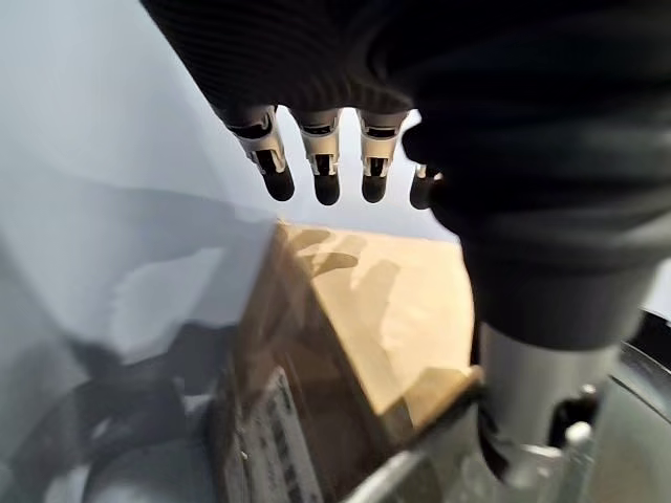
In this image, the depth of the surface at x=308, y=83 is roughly 75 mm.
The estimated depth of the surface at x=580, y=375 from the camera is 68 mm.
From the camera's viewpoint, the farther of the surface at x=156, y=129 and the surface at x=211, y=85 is the surface at x=156, y=129.
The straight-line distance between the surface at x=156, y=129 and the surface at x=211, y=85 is 127 mm.
